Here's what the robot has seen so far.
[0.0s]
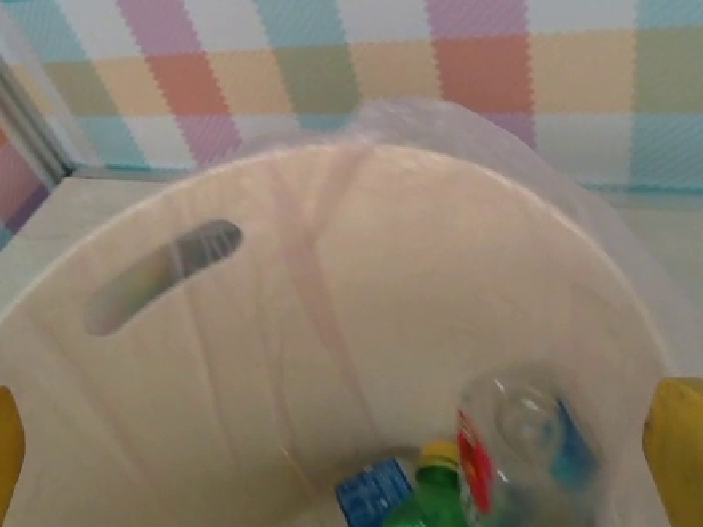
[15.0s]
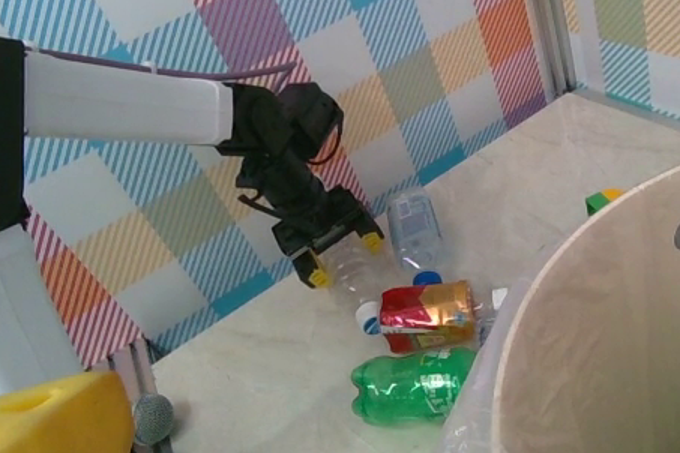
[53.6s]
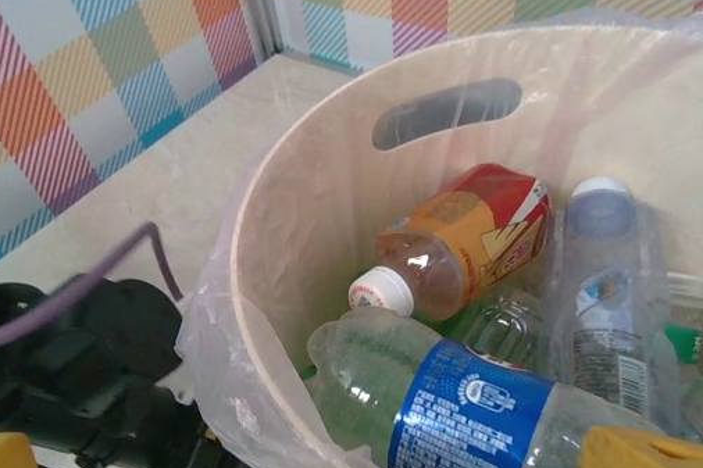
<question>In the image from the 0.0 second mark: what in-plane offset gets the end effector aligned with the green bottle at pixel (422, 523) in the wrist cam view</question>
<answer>Right: 5.2 cm / down: 24.3 cm</answer>
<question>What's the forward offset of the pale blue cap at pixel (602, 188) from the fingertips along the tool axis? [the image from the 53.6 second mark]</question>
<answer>Around 22.9 cm</answer>
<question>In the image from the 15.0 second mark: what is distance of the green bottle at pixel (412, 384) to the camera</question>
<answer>Around 51.6 cm</answer>
